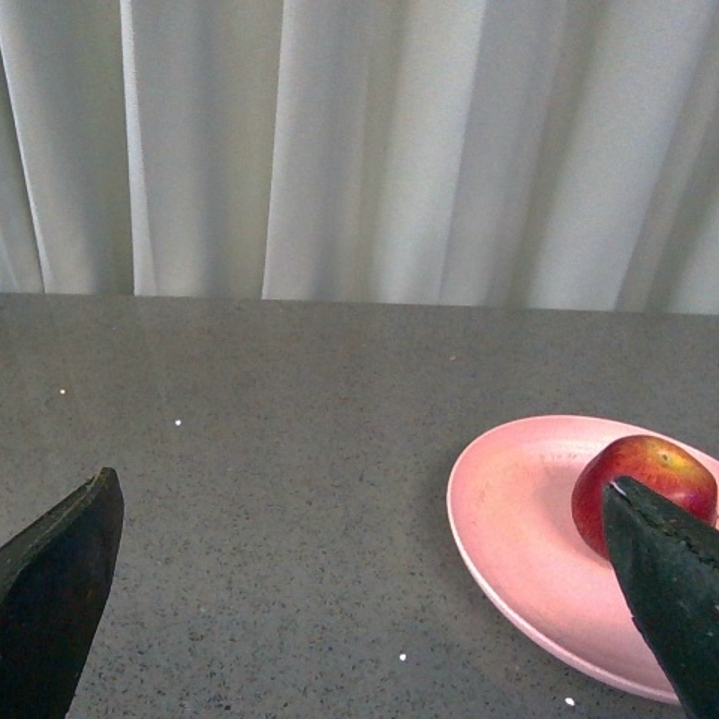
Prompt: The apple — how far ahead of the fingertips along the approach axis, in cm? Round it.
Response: about 20 centimeters

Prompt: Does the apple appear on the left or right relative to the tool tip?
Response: right

